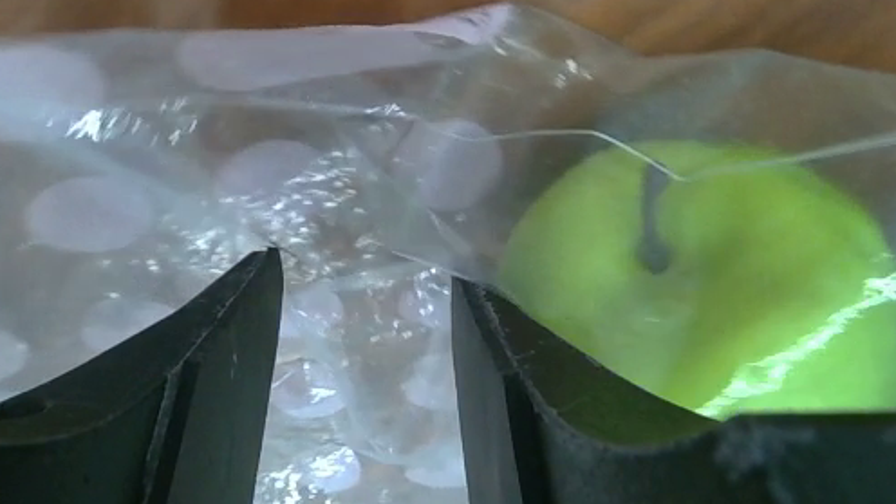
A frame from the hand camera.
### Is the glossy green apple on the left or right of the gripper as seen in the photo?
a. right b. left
a.

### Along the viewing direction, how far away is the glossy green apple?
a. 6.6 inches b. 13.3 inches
a.

